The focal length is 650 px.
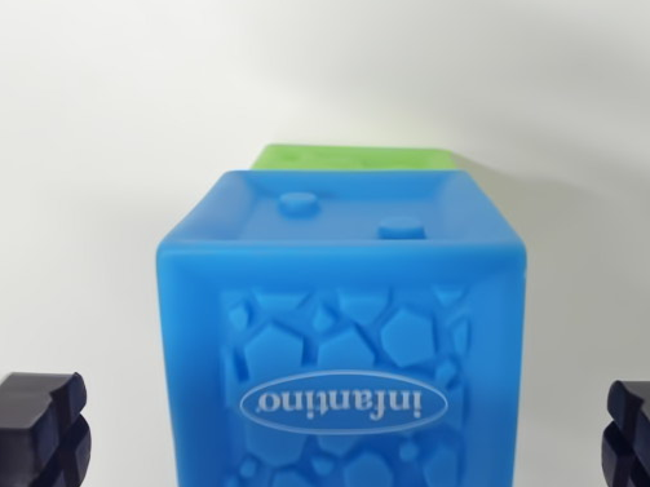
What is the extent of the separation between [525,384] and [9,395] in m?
0.159

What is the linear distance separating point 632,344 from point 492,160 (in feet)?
0.251

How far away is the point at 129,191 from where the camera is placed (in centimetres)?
20.1

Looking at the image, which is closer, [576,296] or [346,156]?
[346,156]

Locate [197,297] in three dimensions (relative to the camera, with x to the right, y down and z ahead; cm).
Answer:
(-1.8, 0.8, 9.3)

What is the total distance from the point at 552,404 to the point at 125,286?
144mm

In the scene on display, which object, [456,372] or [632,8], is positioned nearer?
[456,372]

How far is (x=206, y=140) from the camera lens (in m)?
0.195

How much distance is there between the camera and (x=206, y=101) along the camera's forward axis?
0.627ft

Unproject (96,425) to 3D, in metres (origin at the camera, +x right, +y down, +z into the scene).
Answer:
(-0.076, 0.061, 0.227)

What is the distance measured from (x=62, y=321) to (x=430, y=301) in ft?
0.520

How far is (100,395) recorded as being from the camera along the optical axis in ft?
0.734

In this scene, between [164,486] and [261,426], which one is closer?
[261,426]

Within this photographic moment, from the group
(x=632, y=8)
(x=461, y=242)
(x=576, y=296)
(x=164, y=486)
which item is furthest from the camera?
(x=164, y=486)

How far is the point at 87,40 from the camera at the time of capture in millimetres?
188

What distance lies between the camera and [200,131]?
0.637ft

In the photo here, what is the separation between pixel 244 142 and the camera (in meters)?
0.194

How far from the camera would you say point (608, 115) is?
0.185m

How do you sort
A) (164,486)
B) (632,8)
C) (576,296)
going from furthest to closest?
(164,486), (576,296), (632,8)

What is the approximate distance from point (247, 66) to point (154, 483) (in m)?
0.146

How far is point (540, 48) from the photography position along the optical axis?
0.180 metres

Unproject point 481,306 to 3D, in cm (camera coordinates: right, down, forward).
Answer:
(2.2, 0.9, 9.3)

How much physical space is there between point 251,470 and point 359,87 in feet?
0.387
